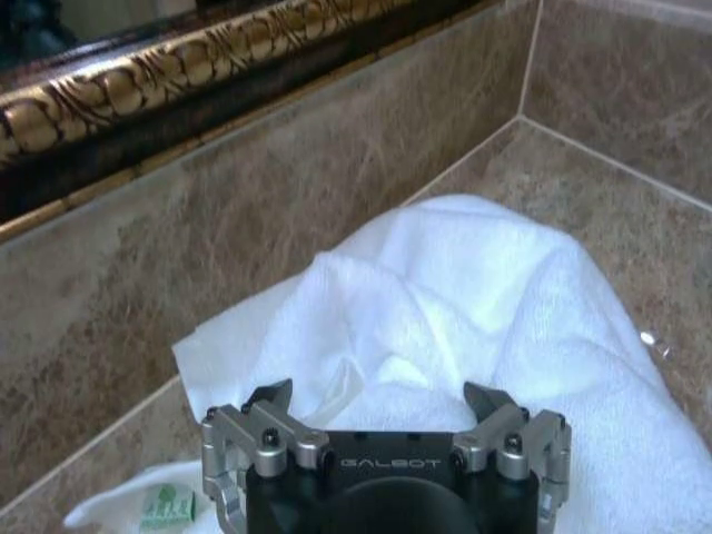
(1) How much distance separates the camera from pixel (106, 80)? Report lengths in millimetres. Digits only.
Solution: 171
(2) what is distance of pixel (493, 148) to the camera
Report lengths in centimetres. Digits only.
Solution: 43.4
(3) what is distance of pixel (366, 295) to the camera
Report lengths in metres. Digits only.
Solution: 0.227
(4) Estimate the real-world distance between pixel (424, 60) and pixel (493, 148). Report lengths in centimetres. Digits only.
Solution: 15.7
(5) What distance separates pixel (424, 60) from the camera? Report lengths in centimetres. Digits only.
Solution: 31.8
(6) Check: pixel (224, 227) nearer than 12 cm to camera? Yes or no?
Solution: No.
